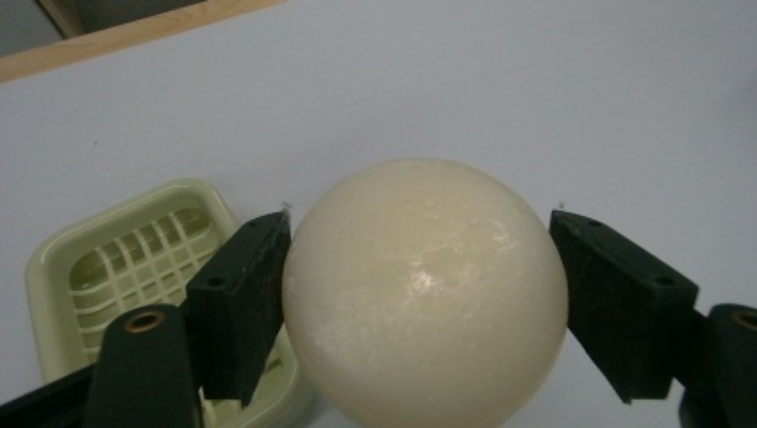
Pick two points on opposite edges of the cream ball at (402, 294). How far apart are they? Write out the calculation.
True size ≈ 5.9 cm
Edges: (284, 294), (566, 294)
Size in the image = 566 − 284 = 282 px
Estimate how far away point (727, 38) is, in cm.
31.4
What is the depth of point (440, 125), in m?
0.256
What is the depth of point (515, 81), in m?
0.281
